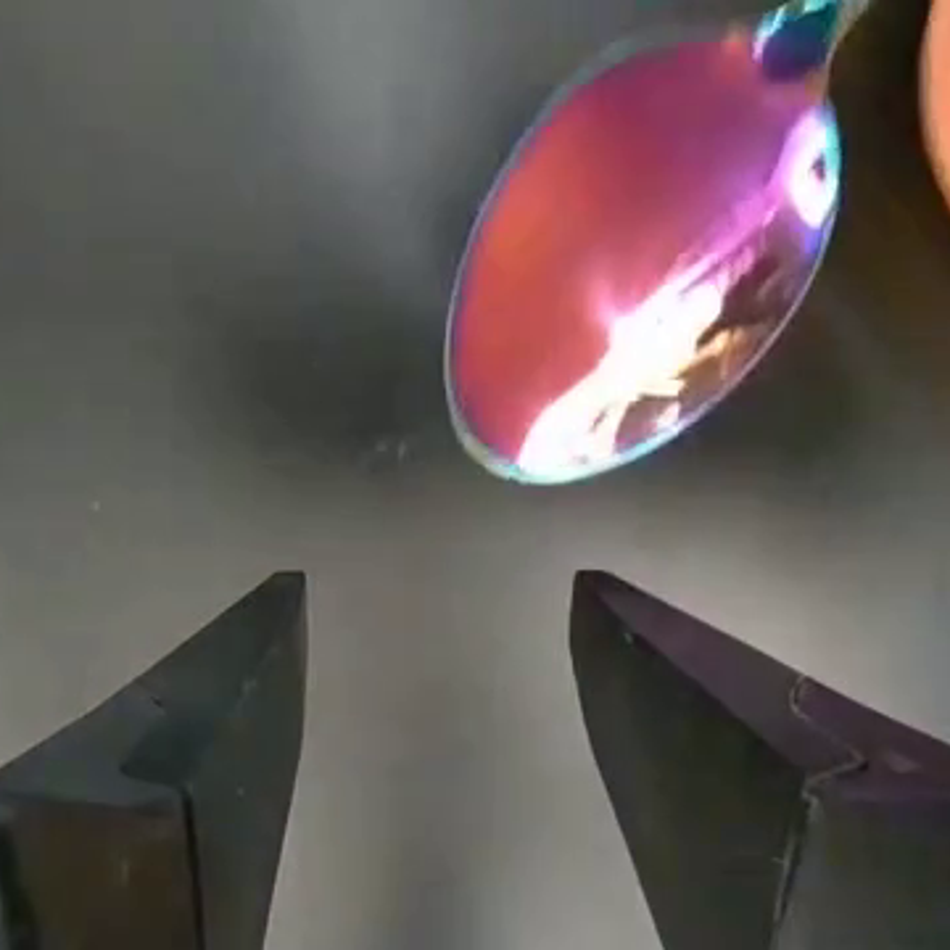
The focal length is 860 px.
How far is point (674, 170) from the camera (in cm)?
8.9
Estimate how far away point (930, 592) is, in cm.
12.7
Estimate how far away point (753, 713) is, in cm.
6.8
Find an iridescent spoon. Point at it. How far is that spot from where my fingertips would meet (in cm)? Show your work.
Where the fingertips would meet: pixel (460, 610), depth ~ 10.9 cm
Iridescent spoon: pixel (647, 294), depth ~ 9.4 cm
Forward = object depth - fingertip depth = 9.4 - 10.9 = -1.5 cm
Right of the fingertips ~ 1.9 cm
Down from the fingertips ~ -3.7 cm
Straight-line distance = sqrt(forward**2 + right**2 + down**2) = sqrt((-1.5)**2 + 1.9**2 + (-3.7)**2) = 4.4 cm
